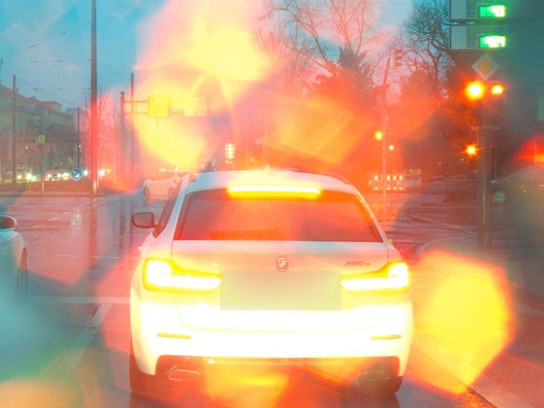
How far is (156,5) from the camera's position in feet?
221

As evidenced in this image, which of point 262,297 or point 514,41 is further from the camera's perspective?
point 514,41

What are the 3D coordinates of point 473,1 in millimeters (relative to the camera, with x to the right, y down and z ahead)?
(3924, -3761, 16461)

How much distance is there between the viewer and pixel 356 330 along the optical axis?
4.94 m

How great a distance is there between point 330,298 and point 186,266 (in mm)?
852

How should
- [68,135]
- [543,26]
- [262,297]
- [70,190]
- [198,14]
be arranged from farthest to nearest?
[198,14]
[68,135]
[70,190]
[543,26]
[262,297]

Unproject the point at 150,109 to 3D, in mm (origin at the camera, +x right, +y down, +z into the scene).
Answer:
(-9969, -7417, 68171)

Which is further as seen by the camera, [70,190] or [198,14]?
[198,14]

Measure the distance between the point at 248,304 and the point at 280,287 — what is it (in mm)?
205

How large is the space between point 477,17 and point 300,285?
12847mm

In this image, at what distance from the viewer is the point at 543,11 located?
16329 mm

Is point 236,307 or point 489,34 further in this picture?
point 489,34

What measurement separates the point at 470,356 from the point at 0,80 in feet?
152

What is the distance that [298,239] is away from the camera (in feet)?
16.2

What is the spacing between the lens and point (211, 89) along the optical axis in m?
68.9

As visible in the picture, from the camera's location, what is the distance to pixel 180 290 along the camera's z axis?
4.87 meters

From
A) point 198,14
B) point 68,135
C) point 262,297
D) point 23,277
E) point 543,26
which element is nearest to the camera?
point 262,297

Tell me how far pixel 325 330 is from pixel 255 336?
0.40 metres

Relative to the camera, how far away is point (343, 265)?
4.90 meters

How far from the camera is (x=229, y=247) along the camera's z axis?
4858 millimetres

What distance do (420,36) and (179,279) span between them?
12.8 metres

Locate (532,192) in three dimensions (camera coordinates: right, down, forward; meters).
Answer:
(10.25, -0.47, 33.73)

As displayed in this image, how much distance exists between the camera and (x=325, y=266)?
493 centimetres
